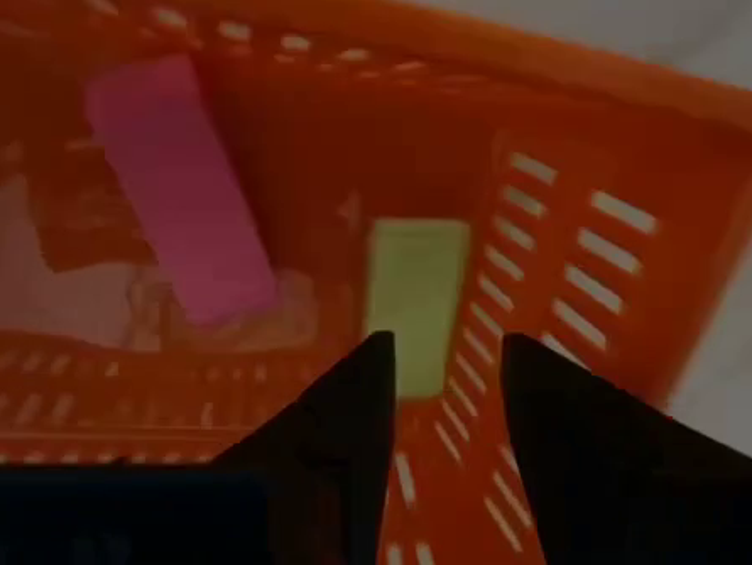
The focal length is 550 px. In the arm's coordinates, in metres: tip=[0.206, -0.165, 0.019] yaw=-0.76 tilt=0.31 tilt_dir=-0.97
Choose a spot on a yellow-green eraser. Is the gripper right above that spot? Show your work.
Yellow-green eraser: pixel (416, 283)
Spot straight below the gripper: (418, 306)
Offset right in the image ≈ -0.001 m
Offset up in the image ≈ 0.006 m
Image right, in the arm's axes = (cos(yaw), sin(yaw)) = (cos(-0.76), sin(-0.76)) = (0.725, -0.689)
Image up, in the arm's axes = (-sin(yaw), cos(yaw)) = (0.689, 0.725)
Move = offset right × image right + offset up × image up = -0.001 × (0.725, -0.689) + 0.006 × (0.689, 0.725) = (0.003, 0.005) m
Goal = tip + move = (0.206, -0.165) + (0.003, 0.005) = (0.209, -0.160) m
Distance to move = √(0.003² + 0.005²) = 0.006 m
Lined up (within 0.02 m)? 0.006 < 0.02, so yes
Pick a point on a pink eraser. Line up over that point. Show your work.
Pink eraser: pixel (179, 185)
Spot straight below the gripper: (418, 306)
Offset right in the image ≈ -0.049 m
Offset up in the image ≈ 0.032 m
Image right, in the arm's axes = (cos(yaw), sin(yaw)) = (cos(-0.76), sin(-0.76)) = (0.725, -0.689)
Image up, in the arm's axes = (-sin(yaw), cos(yaw)) = (0.689, 0.725)
Move = offset right × image right + offset up × image up = -0.049 × (0.725, -0.689) + 0.032 × (0.689, 0.725) = (-0.013, 0.057) m
Goal = tip + move = (0.206, -0.165) + (-0.013, 0.057) = (0.193, -0.108) m
Distance to move = √((-0.013)² + 0.057²) = 0.058 m
Already lined up (within 0.02 m)? 0.058 ≥ 0.02, so no
